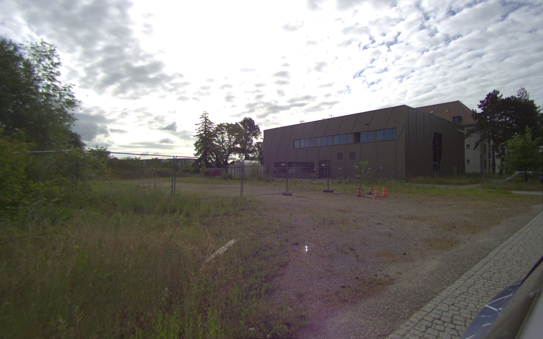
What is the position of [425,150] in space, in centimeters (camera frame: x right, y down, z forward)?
(2351, -222, 4178)

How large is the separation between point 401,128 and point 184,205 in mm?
36374

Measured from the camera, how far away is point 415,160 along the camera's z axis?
3942cm

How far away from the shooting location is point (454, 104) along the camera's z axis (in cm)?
7308

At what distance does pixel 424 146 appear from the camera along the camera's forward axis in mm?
41786

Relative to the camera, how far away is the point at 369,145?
41.7 metres

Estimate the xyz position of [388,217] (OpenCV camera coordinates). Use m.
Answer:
(3.81, 1.54, 8.83)

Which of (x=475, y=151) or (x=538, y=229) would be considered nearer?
(x=538, y=229)

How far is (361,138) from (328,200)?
34735 mm

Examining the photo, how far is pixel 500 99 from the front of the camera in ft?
186

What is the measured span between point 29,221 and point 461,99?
88.8 metres

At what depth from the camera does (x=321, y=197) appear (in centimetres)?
1478

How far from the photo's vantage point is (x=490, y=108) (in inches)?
2351

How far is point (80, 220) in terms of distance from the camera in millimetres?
5938

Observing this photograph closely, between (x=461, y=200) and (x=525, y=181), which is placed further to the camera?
(x=525, y=181)

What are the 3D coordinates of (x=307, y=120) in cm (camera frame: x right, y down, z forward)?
(719, -795, 5079)

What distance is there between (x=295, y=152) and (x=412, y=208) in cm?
4283

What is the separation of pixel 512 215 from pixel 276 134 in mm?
48984

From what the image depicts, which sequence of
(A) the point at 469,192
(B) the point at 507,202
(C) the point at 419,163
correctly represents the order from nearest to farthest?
(B) the point at 507,202, (A) the point at 469,192, (C) the point at 419,163

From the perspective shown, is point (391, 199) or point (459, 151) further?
point (459, 151)

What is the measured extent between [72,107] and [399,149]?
122ft

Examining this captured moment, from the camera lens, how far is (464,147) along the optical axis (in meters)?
54.5

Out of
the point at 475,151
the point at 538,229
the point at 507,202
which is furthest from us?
the point at 475,151
